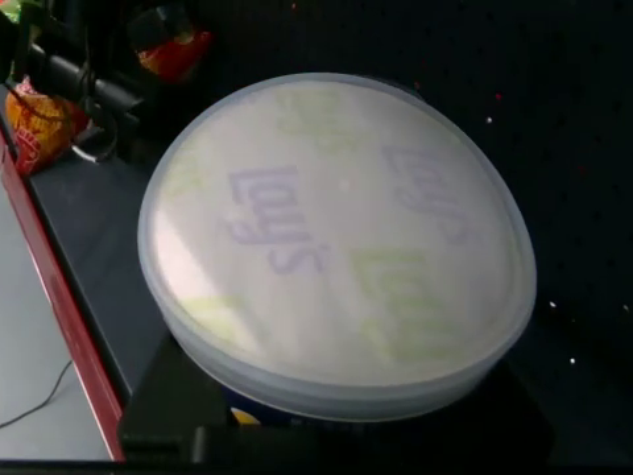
Q: From the camera, how far is point [83, 330]? In mm, please. A rough figure will do. Tell me briefly.
A: From where the picture was taken, point [83, 330] is about 369 mm away.
Q: How far does point [627, 317] lie from the point of view of this shot? In mm, please. A rough figure will do. Tell me briefly.
A: The range from the camera to point [627, 317] is 330 mm.
Q: Is point [516, 49] or point [567, 342] the nearer one? Tell me briefly.
A: Point [516, 49] and point [567, 342] differ in depth, and the closer of them is point [516, 49].
Q: Between point [534, 341] and point [75, 401], which is further from where the shot was taken? Tell me briefly.
A: Comparing point [534, 341] and point [75, 401], the more distant object is point [75, 401].
Q: depth of point [286, 21]
In mm, please. A rough figure will do. Tell me briefly.
A: Point [286, 21] is at a depth of 480 mm.
Q: Report the point-to-point distance between point [75, 401] and point [627, 317]. In mm, please. A rough figure will do. Tell me briefly.
A: A straight line from point [75, 401] to point [627, 317] would be 1386 mm long.
Q: Tell me how far it is between point [286, 21] and point [516, 49]. In mm, please. A rough figure will do. Tell me briefly.
A: Going straight from point [286, 21] to point [516, 49] covers 261 mm.
